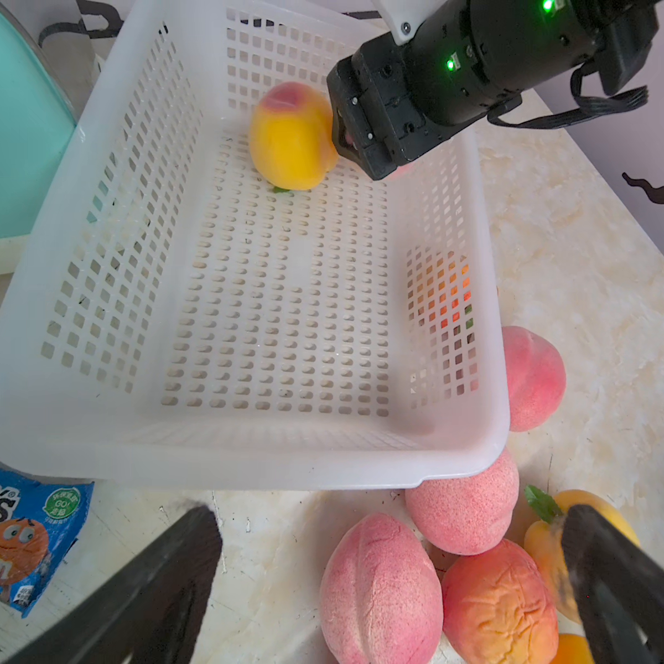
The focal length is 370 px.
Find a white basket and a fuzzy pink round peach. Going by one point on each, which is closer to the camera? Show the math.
White basket: pixel (236, 335), depth ≈ 29.0 cm
Fuzzy pink round peach: pixel (380, 589), depth ≈ 20.5 cm
Compare the depths: 20.5 < 29.0
Answer: fuzzy pink round peach
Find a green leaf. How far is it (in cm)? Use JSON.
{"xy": [539, 499], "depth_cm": 30.2}
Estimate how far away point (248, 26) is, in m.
0.312
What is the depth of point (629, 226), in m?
0.530
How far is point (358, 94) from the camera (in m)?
0.228
